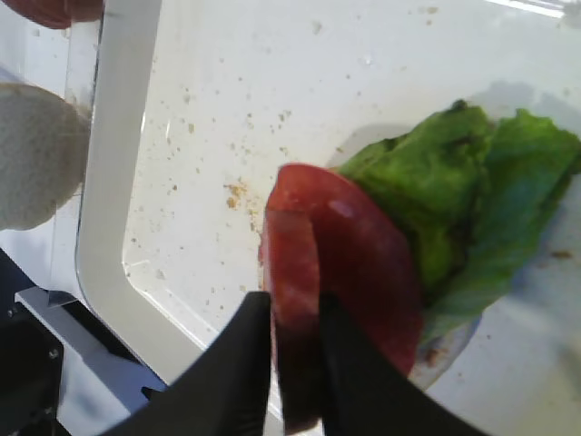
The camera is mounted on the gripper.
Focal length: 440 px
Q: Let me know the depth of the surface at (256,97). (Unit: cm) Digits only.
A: 19.3
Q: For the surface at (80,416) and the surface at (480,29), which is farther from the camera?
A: surface at (80,416)
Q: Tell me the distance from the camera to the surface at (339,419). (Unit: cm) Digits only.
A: 7.2
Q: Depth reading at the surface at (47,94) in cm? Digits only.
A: 23.8
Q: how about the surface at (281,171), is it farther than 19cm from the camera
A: No
